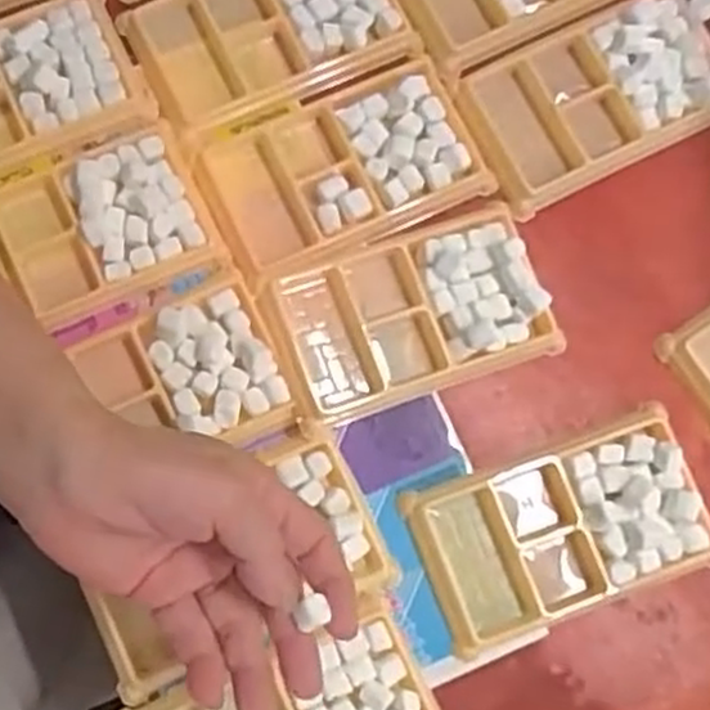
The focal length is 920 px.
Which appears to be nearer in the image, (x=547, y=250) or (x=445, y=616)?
(x=445, y=616)

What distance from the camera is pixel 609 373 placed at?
18.80 inches

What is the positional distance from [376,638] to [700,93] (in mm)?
319

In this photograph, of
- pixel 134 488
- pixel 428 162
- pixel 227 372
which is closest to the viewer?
pixel 134 488

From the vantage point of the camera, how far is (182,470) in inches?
12.87

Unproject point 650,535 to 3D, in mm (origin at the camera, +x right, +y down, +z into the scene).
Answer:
(135, 84, 451)

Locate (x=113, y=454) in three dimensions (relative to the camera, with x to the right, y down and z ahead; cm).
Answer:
(-8.6, 3.6, 32.0)

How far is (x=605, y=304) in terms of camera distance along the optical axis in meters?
0.485

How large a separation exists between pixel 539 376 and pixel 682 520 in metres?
0.092

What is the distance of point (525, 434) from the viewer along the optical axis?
1.522 feet

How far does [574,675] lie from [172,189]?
0.297 meters

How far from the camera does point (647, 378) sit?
480 millimetres

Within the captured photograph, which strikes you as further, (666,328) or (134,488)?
(666,328)

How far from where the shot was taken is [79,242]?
16.88 inches

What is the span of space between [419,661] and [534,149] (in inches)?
10.16

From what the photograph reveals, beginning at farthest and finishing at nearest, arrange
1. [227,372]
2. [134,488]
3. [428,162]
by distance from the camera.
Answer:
[428,162]
[227,372]
[134,488]

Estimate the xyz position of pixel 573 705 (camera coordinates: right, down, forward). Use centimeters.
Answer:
(9.9, 16.2, 44.1)

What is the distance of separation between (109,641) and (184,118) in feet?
0.835

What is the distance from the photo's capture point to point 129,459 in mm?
321

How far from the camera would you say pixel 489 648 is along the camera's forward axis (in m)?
0.436

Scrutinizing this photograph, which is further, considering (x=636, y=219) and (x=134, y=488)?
(x=636, y=219)

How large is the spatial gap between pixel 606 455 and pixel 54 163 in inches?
11.90

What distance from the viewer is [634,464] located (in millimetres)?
459
